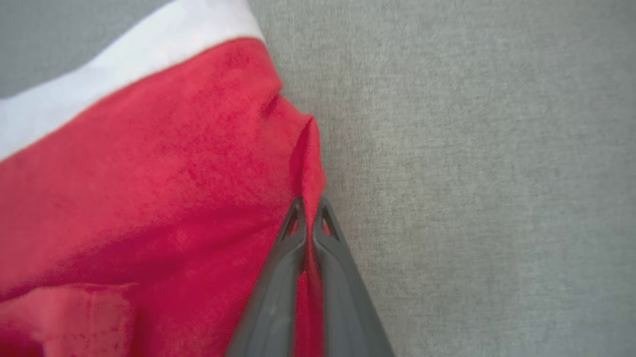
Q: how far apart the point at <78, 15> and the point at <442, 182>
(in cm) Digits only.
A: 23.8
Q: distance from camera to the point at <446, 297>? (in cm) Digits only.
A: 10.7
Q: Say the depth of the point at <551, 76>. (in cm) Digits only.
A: 11.5
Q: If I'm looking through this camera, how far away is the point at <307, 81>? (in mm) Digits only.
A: 122
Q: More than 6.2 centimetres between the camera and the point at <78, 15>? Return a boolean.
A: true
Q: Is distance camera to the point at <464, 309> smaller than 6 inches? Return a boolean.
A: true
